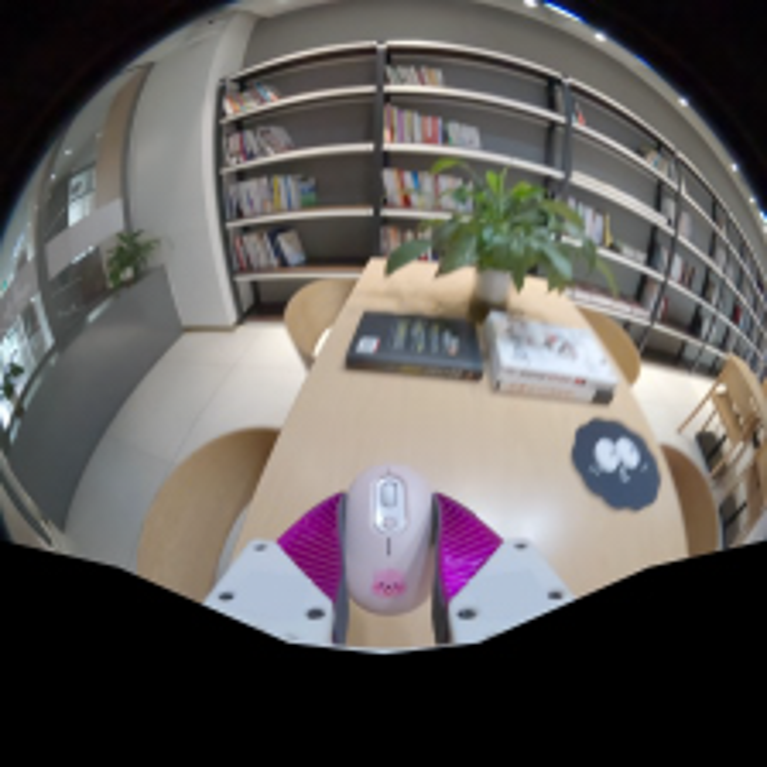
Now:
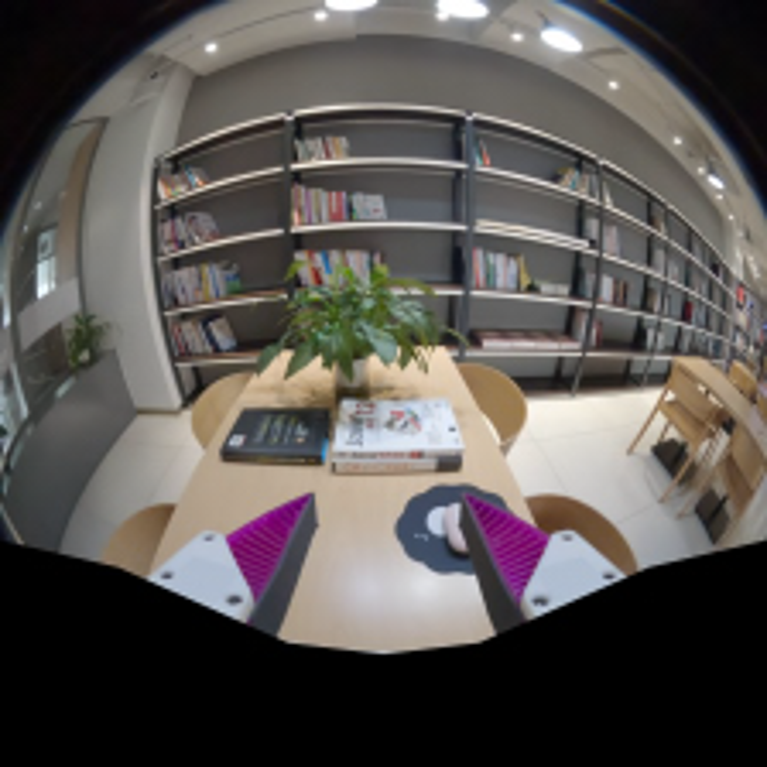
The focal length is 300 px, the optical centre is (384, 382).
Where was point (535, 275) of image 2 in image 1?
[618, 237]
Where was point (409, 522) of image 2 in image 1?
[581, 452]
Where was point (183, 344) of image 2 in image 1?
[244, 257]
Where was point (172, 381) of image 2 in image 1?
[229, 296]
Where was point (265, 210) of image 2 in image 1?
[348, 128]
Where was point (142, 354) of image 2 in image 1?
[196, 268]
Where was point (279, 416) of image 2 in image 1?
[416, 321]
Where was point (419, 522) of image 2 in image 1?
[588, 454]
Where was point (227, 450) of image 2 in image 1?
[355, 357]
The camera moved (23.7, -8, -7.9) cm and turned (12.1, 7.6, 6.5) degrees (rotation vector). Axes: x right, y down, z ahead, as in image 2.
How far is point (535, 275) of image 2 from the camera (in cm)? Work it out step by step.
Same point in image 1: (618, 237)
Lens distortion: too large to triangulate
Depth ≈ 204.4 cm
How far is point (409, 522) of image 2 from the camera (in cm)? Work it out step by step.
Same point in image 1: (581, 452)
Lens distortion: too large to triangulate
Depth ≈ 48.7 cm
